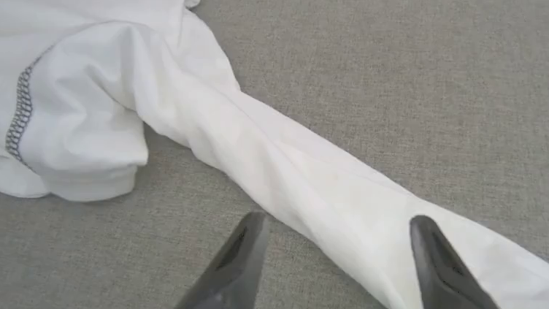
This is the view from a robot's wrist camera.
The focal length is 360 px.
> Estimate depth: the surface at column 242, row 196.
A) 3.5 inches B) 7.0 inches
B
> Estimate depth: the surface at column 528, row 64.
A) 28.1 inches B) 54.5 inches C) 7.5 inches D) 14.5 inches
C
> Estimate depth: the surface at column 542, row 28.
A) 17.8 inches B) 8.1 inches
B
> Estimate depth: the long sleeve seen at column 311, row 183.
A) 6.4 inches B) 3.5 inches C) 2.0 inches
A
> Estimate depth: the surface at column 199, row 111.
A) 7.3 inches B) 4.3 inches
A
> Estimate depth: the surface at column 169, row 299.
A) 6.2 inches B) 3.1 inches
A
